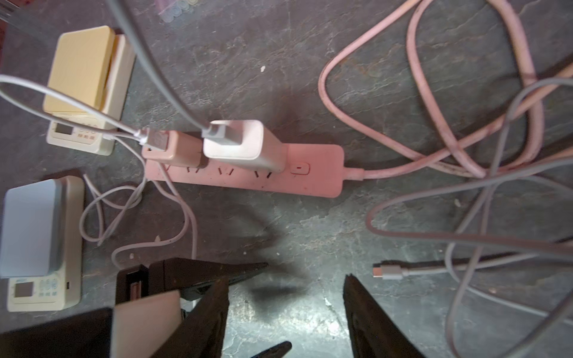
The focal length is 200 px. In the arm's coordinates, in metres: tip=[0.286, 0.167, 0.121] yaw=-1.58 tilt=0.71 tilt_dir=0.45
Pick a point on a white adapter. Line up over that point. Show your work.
White adapter: pixel (259, 153)
Spot straight below the gripper: (323, 249)
Offset right in the picture ≈ -0.025 m
Offset up in the picture ≈ 0.070 m
Picture right, in the arm's axes = (cos(yaw), sin(yaw)) = (cos(-1.58), sin(-1.58)) = (-0.009, -1.000)
Picture up, in the arm's axes = (-sin(yaw), cos(yaw)) = (1.000, -0.009)
Move = offset right * picture right + offset up * picture up = -0.025 * (-0.009, -1.000) + 0.070 * (1.000, -0.009) = (0.070, 0.024) m
Target = tip + move = (0.286, 0.167) + (0.070, 0.024) = (0.356, 0.191) m
Length of the move = sqrt(0.070^2 + 0.024^2) = 0.074 m
Lined up to begin with (within 0.02 m)? 0.074 >= 0.02, so no
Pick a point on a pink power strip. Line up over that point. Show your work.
Pink power strip: pixel (315, 173)
Spot straight below the gripper: (323, 249)
Offset right in the picture ≈ -0.001 m
Offset up in the picture ≈ 0.066 m
Picture right, in the arm's axes = (cos(yaw), sin(yaw)) = (cos(-1.58), sin(-1.58)) = (-0.009, -1.000)
Picture up, in the arm's axes = (-sin(yaw), cos(yaw)) = (1.000, -0.009)
Move = offset right * picture right + offset up * picture up = -0.001 * (-0.009, -1.000) + 0.066 * (1.000, -0.009) = (0.066, 0.000) m
Target = tip + move = (0.286, 0.167) + (0.066, 0.000) = (0.352, 0.167) m
Length of the move = sqrt(0.066^2 + 0.000^2) = 0.066 m
Lined up to begin with (within 0.02 m)? 0.066 >= 0.02, so no
